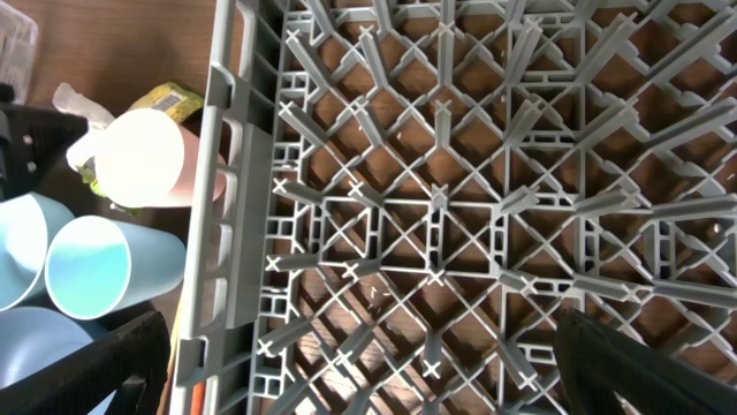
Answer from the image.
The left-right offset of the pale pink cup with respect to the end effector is 165 mm to the left.
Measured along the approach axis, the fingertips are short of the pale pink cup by 202 mm.
